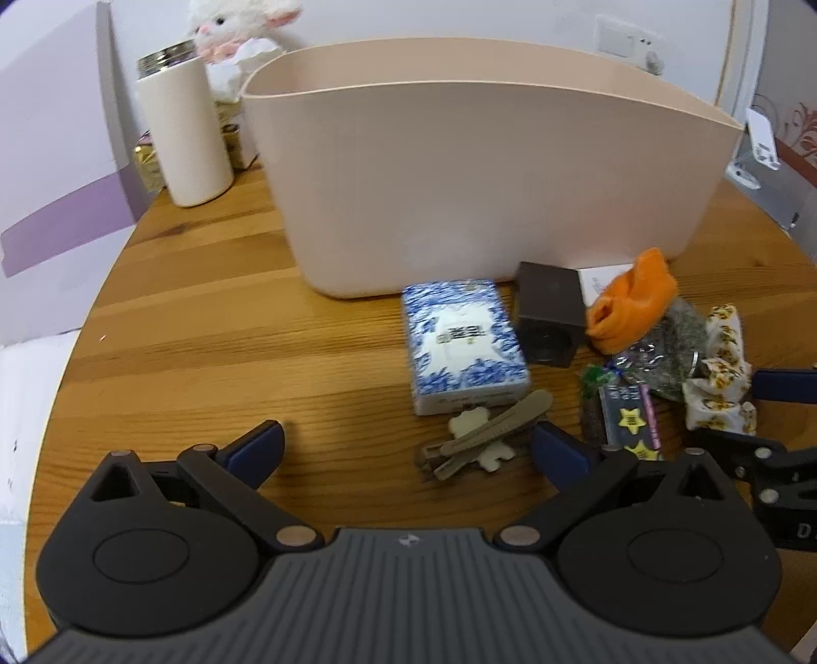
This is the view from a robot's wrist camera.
The picture puts the dark star-printed packet at a depth of 5.2 inches.
Edge to edge, the blue-and-white box near <462, 345> spans 1.9 inches.
Comparing the round wooden table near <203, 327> with the dark brown box near <552, 317>, the object at greater depth is the round wooden table.
Between the tall beige bin and the white flask, the more distant from the lens is the white flask.
